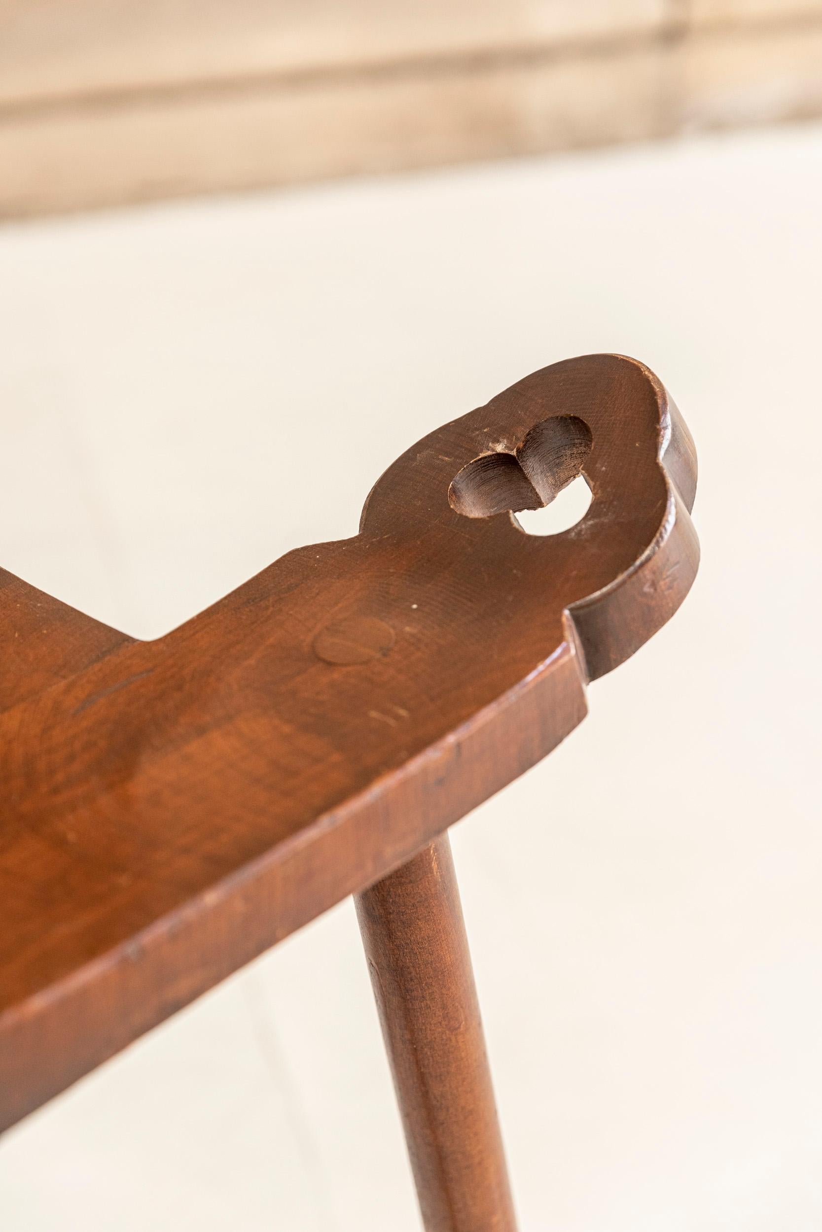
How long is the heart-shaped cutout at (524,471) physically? At its longest, the heart-shaped cutout at (524,471) measures roughly 1.5 inches.
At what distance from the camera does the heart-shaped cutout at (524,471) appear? Measured from the camera, the heart-shaped cutout at (524,471) is 20.4 inches away.
